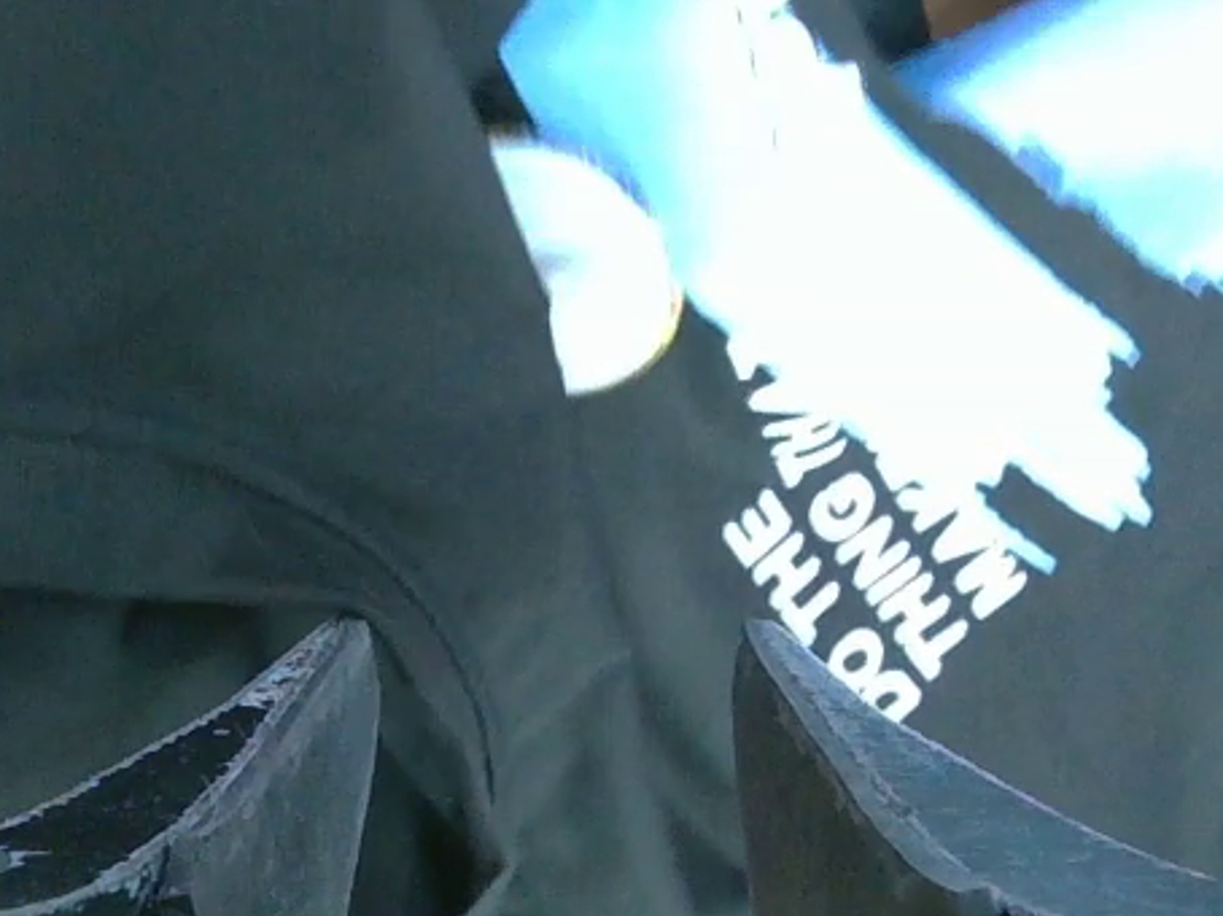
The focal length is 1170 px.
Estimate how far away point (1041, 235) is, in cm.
20.2
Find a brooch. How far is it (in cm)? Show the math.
Pixel: (602, 276)
Endpoints: (565, 154), (632, 372)
Span in pixels = √((632 - 565)² + (372 - 154)²) = 228 px
Actual span ≈ 3.4 cm
Distance = focal length × actual span / span in pixels = 1170 × 3.4 / 228 = 17.4 cm
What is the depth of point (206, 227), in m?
0.14
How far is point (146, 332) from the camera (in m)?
0.14
